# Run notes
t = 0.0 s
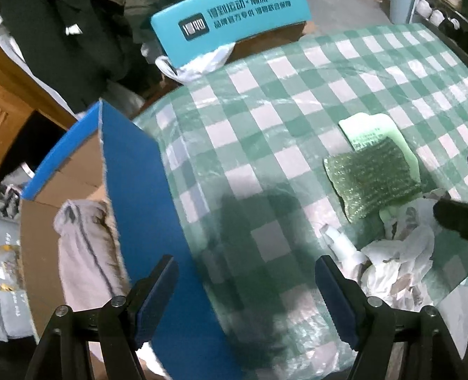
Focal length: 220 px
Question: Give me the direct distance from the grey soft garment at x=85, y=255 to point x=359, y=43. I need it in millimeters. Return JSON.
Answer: {"result_mm": 498}

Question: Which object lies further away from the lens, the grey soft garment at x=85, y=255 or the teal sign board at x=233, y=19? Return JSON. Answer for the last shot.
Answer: {"result": "teal sign board"}

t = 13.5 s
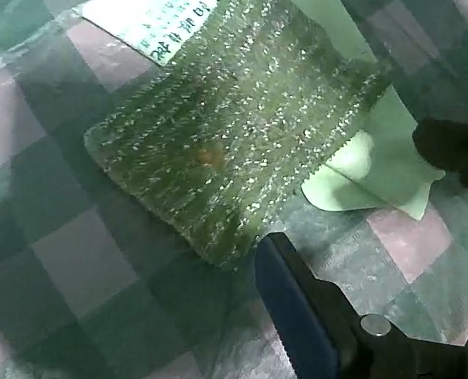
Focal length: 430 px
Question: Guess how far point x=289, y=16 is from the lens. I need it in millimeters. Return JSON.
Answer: {"result_mm": 174}

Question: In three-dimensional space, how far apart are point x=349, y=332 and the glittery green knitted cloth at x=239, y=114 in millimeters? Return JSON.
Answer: {"result_mm": 101}

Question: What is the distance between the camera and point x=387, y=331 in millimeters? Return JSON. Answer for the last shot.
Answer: {"result_mm": 83}

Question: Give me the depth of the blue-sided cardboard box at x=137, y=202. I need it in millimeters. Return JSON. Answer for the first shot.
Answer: {"result_mm": 168}

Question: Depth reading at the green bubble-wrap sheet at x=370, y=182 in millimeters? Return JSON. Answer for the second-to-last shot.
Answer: {"result_mm": 196}

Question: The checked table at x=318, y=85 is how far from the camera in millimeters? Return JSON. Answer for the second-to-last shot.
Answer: {"result_mm": 255}

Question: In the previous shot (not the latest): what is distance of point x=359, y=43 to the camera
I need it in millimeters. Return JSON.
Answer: {"result_mm": 249}

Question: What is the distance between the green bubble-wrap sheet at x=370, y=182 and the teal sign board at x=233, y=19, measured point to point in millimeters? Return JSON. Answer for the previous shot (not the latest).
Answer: {"result_mm": 405}

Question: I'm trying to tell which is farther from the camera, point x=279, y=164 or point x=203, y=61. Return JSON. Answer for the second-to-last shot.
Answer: {"result": "point x=203, y=61"}

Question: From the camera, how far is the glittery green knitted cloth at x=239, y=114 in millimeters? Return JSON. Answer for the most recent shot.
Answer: {"result_mm": 163}

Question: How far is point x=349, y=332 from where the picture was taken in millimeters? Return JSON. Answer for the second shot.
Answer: {"result_mm": 82}

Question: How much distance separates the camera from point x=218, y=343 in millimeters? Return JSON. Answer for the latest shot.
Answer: {"result_mm": 163}

